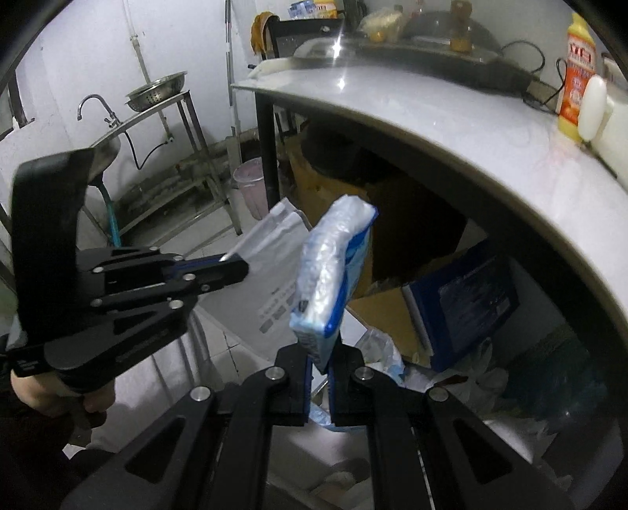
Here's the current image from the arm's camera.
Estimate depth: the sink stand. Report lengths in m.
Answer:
0.569
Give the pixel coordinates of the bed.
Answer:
no bed in view
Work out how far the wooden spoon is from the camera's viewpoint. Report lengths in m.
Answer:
wooden spoon not visible
